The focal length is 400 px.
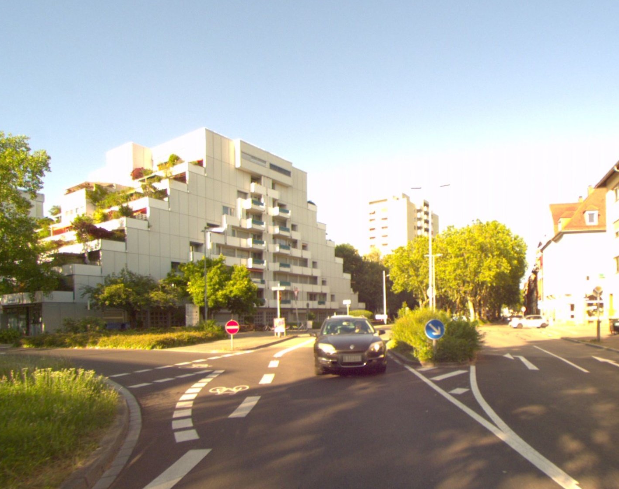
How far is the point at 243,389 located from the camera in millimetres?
9079

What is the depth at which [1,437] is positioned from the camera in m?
4.90

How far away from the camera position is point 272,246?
206ft

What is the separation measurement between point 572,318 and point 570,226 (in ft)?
37.0

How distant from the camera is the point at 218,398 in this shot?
27.0ft

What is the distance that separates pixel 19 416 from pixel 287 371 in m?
6.61

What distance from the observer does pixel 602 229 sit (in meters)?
42.1

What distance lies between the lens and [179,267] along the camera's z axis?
49.0m

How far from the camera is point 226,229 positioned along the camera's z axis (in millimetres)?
57123

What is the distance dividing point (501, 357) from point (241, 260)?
4746 centimetres

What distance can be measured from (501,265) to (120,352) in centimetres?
4710

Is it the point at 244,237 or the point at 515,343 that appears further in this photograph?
the point at 244,237

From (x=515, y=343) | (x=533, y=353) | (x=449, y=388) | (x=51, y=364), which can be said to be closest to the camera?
(x=449, y=388)

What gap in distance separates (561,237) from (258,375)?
48.2m

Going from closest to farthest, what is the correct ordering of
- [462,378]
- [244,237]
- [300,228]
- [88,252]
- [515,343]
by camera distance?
1. [462,378]
2. [515,343]
3. [88,252]
4. [244,237]
5. [300,228]

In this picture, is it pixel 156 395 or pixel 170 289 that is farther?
pixel 170 289

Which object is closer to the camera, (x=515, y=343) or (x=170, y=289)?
(x=515, y=343)

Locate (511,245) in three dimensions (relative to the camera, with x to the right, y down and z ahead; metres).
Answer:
(34.61, -0.16, 63.92)

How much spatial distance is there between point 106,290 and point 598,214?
173 feet

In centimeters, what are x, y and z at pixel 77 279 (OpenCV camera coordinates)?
(-2192, 395, 4428)

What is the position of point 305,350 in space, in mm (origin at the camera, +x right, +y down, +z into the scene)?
(-130, 4738, 17786)

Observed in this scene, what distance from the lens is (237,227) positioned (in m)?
59.5

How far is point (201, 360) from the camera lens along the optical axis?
15.1m
